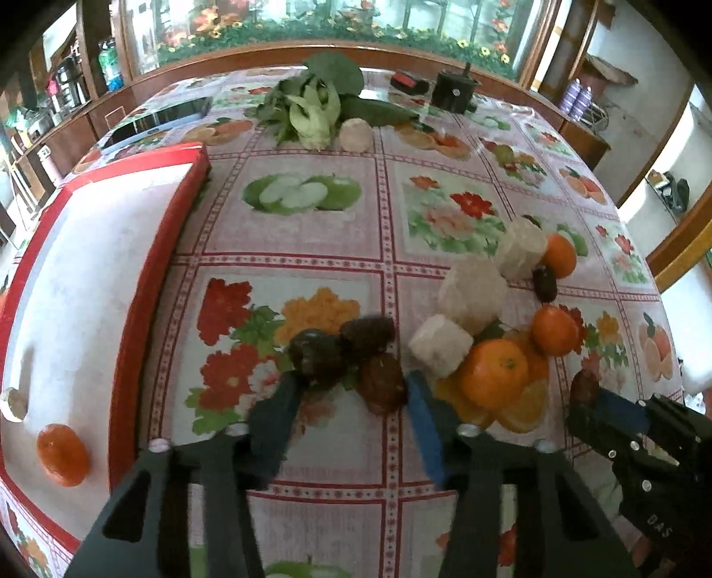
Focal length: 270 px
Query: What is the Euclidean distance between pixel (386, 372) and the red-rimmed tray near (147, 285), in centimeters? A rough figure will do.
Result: 13 centimeters.
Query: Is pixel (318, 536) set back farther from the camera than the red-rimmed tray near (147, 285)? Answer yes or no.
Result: No.
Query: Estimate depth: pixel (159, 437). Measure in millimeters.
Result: 102 millimeters.
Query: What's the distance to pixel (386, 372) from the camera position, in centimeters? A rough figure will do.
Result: 12 centimeters.
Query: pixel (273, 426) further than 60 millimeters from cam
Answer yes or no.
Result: Yes.
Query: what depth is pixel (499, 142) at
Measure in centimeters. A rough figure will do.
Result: 28 centimeters.
